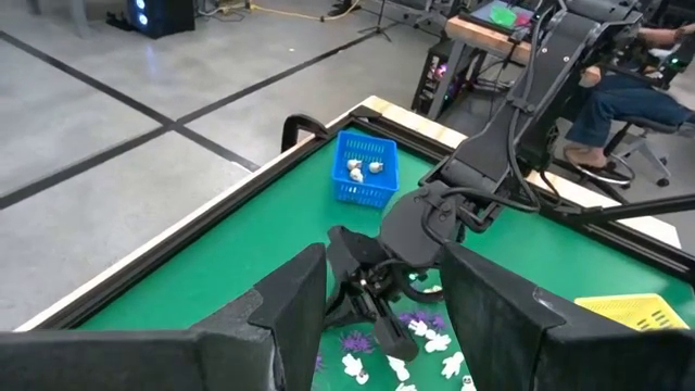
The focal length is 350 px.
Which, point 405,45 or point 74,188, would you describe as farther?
point 405,45

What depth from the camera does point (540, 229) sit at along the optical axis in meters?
0.672

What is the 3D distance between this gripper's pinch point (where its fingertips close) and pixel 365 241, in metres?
0.265

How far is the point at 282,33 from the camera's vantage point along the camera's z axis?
361.0cm

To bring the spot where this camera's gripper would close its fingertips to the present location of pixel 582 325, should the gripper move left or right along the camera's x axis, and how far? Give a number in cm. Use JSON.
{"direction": "right", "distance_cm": 2.9}

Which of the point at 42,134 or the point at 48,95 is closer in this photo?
the point at 42,134

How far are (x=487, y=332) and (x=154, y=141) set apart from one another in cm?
218.9

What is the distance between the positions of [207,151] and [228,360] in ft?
6.825

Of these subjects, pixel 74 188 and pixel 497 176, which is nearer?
pixel 497 176

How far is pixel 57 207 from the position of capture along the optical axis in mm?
1469

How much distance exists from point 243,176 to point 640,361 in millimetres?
1910

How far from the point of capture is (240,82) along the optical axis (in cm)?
263.5

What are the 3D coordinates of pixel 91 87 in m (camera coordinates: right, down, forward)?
(-1.649, -0.707, 2.205)

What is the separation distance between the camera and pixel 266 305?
0.067 m

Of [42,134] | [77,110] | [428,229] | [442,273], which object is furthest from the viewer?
[77,110]

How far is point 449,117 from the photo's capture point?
2422mm

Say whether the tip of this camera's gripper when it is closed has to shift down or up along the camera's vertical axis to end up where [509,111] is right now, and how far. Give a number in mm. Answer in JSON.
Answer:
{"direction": "up", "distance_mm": 111}

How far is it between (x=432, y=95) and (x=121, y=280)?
8.284 ft

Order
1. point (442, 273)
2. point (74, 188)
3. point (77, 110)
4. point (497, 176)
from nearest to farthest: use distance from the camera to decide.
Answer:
point (442, 273) → point (497, 176) → point (74, 188) → point (77, 110)

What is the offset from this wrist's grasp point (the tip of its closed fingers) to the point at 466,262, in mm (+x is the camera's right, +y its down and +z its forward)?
(19, -3, -21)

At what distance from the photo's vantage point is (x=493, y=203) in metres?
0.352

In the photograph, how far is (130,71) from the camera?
2.456 meters

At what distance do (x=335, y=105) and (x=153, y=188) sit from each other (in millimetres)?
1428

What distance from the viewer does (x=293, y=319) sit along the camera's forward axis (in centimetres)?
7.0

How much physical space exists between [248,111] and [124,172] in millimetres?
895

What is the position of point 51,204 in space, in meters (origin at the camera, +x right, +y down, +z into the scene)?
(-1.277, 0.026, 1.479)

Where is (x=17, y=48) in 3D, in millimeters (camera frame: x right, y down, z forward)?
(-2271, -1025, 2372)
